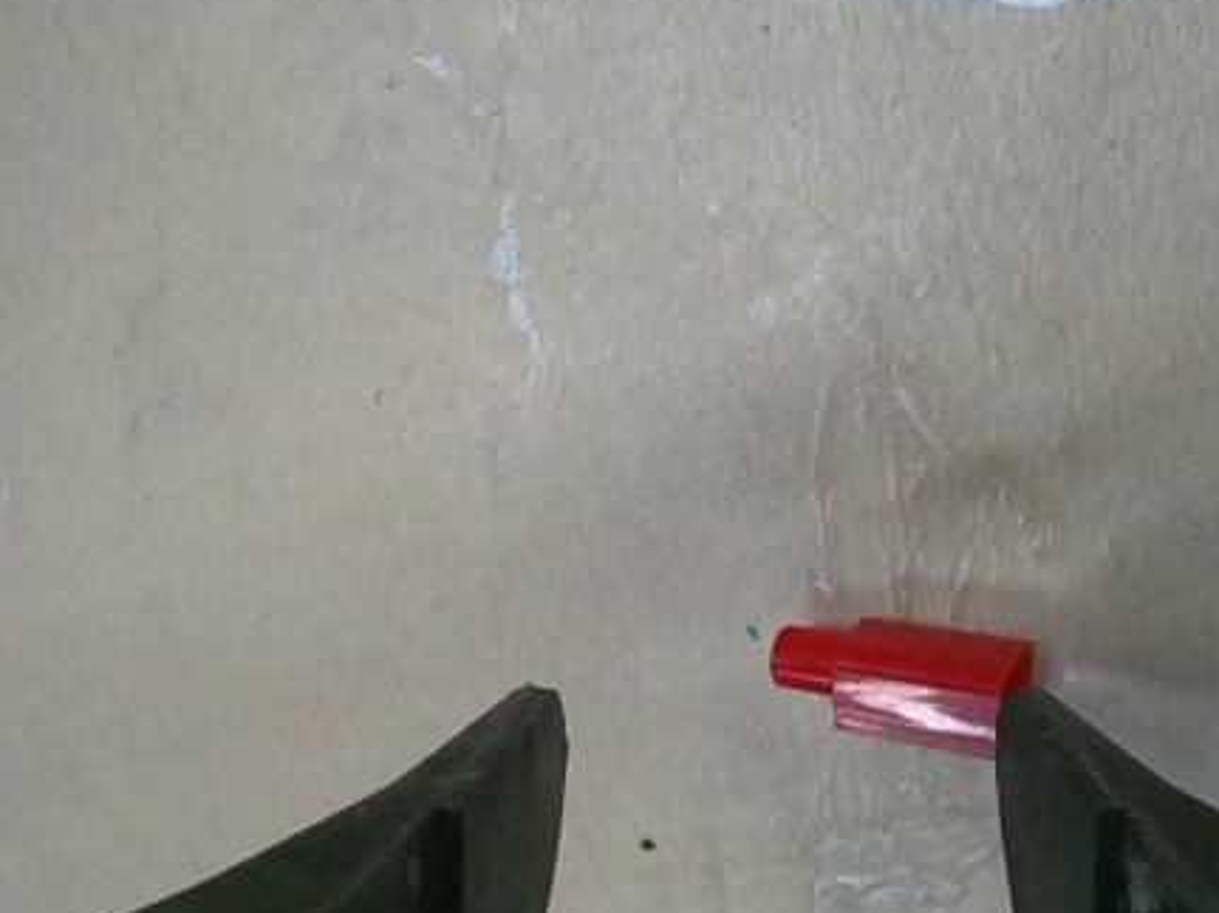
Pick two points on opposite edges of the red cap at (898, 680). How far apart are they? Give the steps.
Actual size ≈ 1.5 cm
Edges: (890, 736), (907, 622)
Size in pixels = √((907 − 890)² + (736 − 622)²) = 115 px
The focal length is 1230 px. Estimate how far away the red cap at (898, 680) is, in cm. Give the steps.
Distance = focal length × actual size ÷ size in pixels = 1230 × 1.5 ÷ 115 = 16.0 cm
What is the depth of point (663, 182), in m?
0.159
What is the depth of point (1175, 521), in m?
0.146
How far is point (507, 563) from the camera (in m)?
0.197
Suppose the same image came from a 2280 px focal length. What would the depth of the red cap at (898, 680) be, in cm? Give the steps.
Distance = focal length × actual size ÷ size in pixels = 2280 × 1.5 ÷ 115 = 29.7 cm
